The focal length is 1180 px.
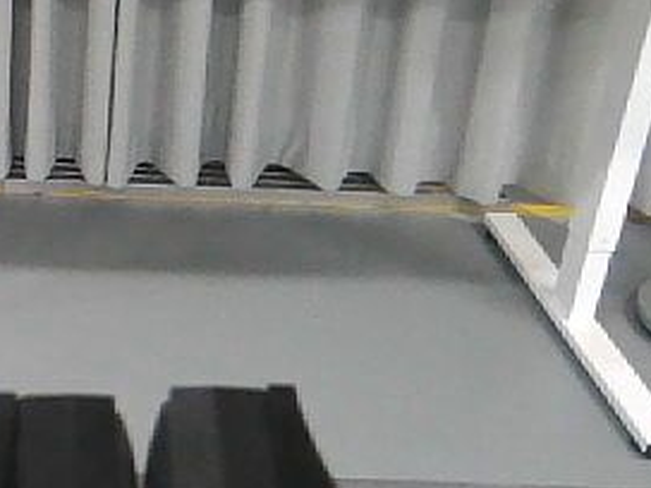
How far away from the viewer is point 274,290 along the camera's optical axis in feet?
6.46

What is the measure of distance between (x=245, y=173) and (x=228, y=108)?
0.407ft

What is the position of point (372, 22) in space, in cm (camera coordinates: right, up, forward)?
(8.4, 39.8, 213.7)

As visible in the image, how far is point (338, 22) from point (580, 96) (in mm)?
494

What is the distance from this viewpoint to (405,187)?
7.482ft

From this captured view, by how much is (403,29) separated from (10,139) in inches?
29.00

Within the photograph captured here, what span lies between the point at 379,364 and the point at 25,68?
0.80m

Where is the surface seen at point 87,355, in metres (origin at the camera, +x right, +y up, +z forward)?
(-0.349, -0.166, 1.726)

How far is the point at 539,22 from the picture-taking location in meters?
2.18

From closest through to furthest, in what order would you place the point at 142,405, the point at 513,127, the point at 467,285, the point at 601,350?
the point at 142,405
the point at 601,350
the point at 467,285
the point at 513,127

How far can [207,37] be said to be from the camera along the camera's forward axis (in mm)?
2056

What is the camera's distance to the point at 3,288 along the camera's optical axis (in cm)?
184.8

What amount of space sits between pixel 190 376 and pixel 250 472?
160.0 centimetres

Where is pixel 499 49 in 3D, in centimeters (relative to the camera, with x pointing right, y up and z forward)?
(30.9, 35.3, 218.2)

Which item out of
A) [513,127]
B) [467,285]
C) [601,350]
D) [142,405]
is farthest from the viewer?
[513,127]

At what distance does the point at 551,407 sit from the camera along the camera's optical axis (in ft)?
5.94

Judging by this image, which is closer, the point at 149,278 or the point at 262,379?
the point at 262,379

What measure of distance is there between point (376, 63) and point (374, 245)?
0.33 m

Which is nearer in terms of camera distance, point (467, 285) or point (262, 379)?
point (262, 379)

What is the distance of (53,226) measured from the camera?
80.81 inches

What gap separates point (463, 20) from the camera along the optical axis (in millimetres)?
2168

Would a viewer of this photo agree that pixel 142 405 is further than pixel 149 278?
No

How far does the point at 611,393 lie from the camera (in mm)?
1829
